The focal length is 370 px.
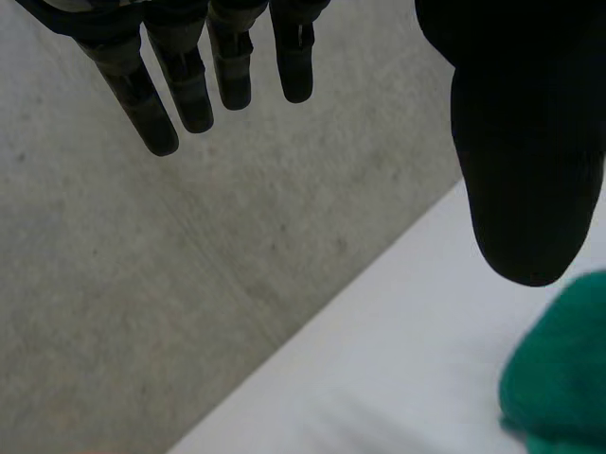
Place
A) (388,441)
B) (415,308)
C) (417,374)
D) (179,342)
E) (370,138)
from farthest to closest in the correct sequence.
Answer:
(370,138), (179,342), (415,308), (417,374), (388,441)

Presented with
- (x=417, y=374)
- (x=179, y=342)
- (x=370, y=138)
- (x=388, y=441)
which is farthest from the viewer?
(x=370, y=138)

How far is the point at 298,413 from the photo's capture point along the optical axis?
449 mm

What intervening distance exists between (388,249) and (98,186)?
0.539m

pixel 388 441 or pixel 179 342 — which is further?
pixel 179 342

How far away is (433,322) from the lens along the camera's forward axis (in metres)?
0.444

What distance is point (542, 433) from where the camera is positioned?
235 mm

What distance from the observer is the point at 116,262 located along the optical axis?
576 millimetres

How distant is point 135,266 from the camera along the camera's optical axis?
586 mm

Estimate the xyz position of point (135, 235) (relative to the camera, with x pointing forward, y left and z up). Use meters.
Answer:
(0.589, 0.267, -0.009)

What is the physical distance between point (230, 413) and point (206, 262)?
0.241 meters

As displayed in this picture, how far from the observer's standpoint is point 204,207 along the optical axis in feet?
2.084

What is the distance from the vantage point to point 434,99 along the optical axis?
2.823ft

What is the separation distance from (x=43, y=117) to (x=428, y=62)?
783 mm

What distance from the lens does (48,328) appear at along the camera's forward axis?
0.533m

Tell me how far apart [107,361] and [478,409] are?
51.3 centimetres

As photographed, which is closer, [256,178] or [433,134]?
[256,178]

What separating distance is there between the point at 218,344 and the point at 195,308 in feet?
0.238

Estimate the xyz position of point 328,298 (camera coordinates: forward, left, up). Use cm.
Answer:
(71.0, -4.6, -13.0)

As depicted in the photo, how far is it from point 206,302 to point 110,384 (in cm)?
18.4

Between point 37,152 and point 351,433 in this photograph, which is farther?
point 37,152

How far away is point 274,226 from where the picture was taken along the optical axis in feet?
2.235

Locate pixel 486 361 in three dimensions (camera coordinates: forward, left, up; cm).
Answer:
(34.1, -16.8, -12.2)
